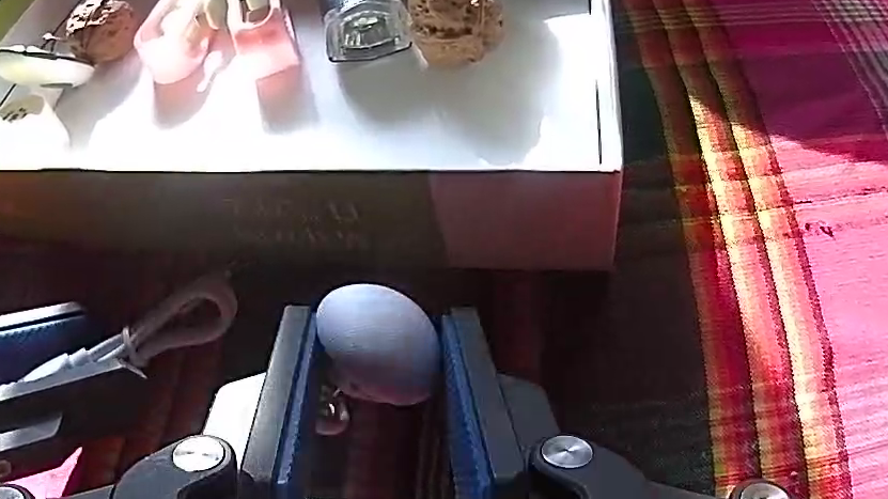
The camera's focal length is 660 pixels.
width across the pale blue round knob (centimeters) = 2.0
